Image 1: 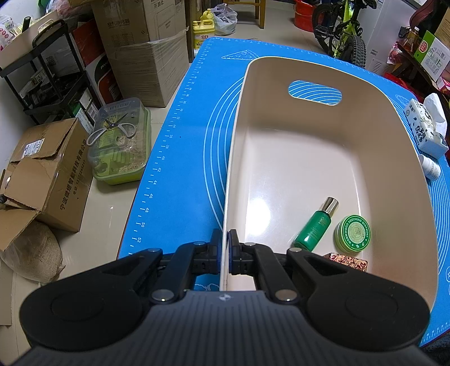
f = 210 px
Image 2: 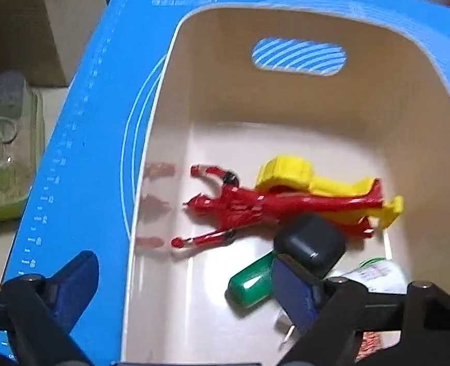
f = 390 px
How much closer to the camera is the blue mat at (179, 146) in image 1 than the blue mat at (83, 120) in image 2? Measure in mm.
55 mm

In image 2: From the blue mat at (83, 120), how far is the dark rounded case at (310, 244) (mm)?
around 242 mm

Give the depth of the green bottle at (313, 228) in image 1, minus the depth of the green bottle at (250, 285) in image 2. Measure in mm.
-33 mm

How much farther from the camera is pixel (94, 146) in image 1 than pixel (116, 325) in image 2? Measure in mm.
409 mm

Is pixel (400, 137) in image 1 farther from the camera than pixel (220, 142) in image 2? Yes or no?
no

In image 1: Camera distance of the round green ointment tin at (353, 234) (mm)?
around 219 mm

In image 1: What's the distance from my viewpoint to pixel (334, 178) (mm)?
around 277 mm

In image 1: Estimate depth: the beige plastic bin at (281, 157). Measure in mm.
around 289 mm

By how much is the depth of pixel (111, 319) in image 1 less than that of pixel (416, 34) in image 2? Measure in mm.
441 mm

